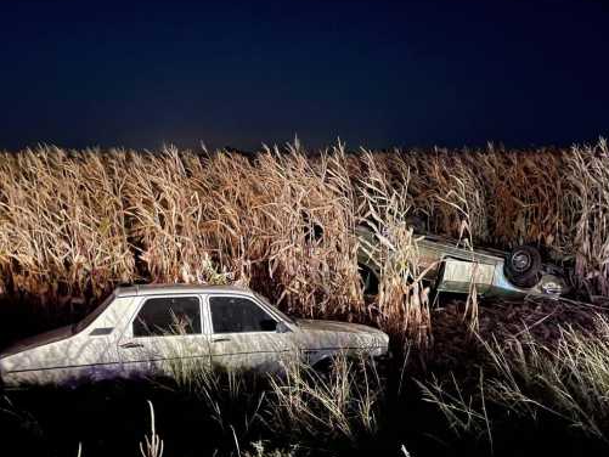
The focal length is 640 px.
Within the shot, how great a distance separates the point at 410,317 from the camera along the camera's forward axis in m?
7.03

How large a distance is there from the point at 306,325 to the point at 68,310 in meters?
3.79

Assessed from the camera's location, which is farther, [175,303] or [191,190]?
[191,190]

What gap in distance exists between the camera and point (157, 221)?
822 cm

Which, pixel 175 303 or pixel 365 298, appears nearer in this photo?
pixel 175 303

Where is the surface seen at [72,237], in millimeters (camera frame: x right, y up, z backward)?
(-3165, -124, -8929)

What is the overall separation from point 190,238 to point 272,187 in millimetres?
1259

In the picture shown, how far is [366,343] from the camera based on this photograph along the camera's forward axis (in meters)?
6.12

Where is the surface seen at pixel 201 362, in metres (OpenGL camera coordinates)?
(-0.89, -1.16, -5.62)

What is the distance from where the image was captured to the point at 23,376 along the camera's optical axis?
5.49 meters

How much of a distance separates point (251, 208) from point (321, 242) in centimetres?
104

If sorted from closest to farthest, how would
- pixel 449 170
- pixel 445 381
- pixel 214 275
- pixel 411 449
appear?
pixel 411 449 → pixel 445 381 → pixel 214 275 → pixel 449 170

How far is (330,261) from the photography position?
25.8 ft

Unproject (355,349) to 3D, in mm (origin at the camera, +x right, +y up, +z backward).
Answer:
(486, -1149, -6077)

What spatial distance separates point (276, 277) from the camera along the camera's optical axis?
27.1ft

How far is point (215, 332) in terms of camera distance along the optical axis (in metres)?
5.83

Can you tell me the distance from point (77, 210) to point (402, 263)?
4.49 meters

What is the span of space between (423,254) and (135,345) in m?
4.49

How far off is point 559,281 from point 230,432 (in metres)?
5.78

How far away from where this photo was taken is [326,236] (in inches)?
308

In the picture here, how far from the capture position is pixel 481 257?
8756 mm

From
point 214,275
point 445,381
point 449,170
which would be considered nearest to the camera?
point 445,381

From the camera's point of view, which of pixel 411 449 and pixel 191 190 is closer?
pixel 411 449
